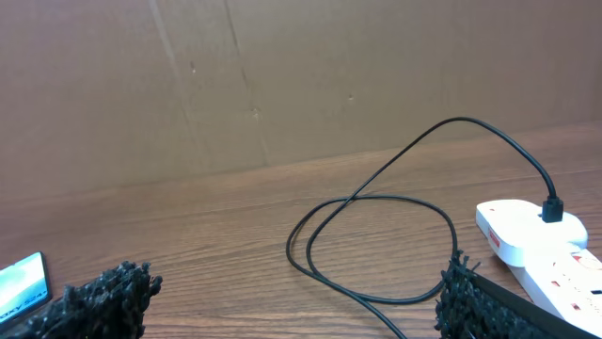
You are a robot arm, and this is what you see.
Distance from the fingertips to the connector at pixel (552, 205): 281 millimeters.
